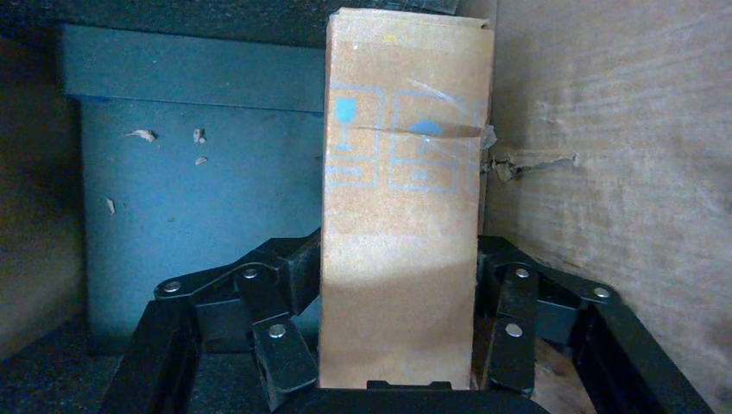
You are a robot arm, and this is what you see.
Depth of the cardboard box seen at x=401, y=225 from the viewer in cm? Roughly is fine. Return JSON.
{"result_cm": 12}
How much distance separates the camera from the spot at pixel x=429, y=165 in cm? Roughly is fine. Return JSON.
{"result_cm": 12}
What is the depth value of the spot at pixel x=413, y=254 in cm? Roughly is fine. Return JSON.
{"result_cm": 13}
